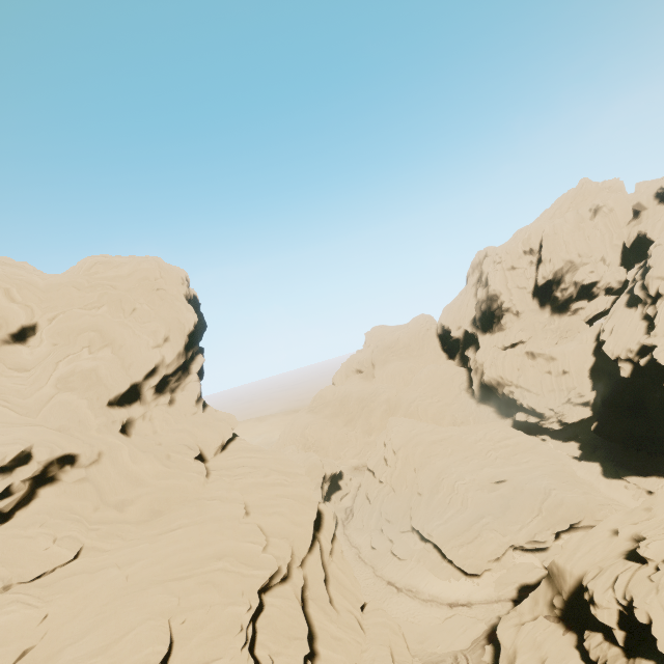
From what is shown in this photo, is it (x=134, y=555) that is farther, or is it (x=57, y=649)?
(x=134, y=555)

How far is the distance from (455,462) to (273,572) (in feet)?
105

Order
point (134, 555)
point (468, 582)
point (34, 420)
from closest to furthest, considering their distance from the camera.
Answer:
point (134, 555) < point (34, 420) < point (468, 582)

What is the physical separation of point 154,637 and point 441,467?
37.4 m

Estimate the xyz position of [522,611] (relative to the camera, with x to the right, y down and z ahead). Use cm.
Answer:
(1534, 2253, 2675)

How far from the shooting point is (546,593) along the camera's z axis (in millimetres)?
25141

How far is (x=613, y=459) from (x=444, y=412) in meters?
30.3

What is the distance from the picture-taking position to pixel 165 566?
20000mm

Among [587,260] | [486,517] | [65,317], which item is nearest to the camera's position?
[65,317]

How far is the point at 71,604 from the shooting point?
18234mm

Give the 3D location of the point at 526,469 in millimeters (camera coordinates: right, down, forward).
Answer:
(25433, 17973, 43406)

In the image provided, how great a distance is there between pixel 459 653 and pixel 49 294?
47.4 meters

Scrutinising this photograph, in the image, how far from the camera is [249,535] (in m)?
22.5

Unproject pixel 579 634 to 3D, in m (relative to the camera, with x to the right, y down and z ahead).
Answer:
(15.62, 19.09, 20.95)

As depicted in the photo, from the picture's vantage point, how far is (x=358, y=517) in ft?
171

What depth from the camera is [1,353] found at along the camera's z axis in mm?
25891

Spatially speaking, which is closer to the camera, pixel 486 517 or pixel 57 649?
pixel 57 649

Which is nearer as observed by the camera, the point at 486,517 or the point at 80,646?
the point at 80,646

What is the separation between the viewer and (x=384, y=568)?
40750 mm

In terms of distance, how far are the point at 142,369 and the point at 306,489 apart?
55.9 ft

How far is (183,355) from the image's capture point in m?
31.4

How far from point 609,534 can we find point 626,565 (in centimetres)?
454

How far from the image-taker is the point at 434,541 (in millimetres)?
38656
